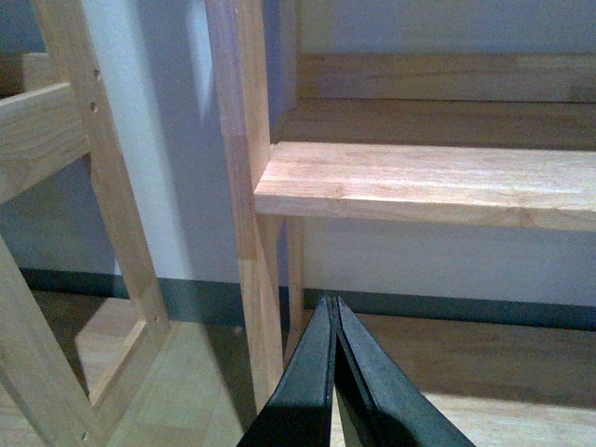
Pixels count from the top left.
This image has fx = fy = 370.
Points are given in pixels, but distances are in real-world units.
| the spot at (x=545, y=87) ↔ the spot at (x=421, y=386) distance | 45.6 centimetres. |
| the spot at (x=348, y=195) ↔ the spot at (x=112, y=92) distance | 44.6 centimetres. |
| the spot at (x=578, y=418) ↔ the spot at (x=132, y=364) distance | 70.5 centimetres. |
| closest to lens, the spot at (x=505, y=123) or the spot at (x=578, y=418) | The spot at (x=505, y=123). |
| the spot at (x=421, y=386) depth estimate | 57.9 centimetres. |
